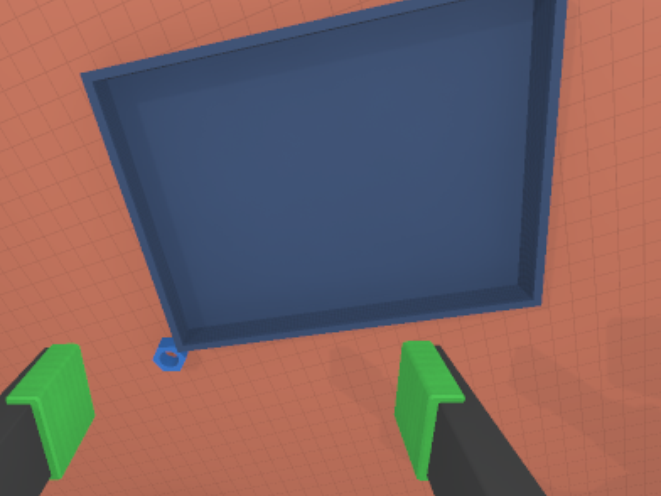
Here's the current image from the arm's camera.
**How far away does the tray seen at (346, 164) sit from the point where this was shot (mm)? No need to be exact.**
I'd estimate 179 millimetres.

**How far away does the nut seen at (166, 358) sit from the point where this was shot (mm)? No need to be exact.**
I'd estimate 213 millimetres.

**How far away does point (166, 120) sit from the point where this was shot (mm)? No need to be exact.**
I'd estimate 162 millimetres.

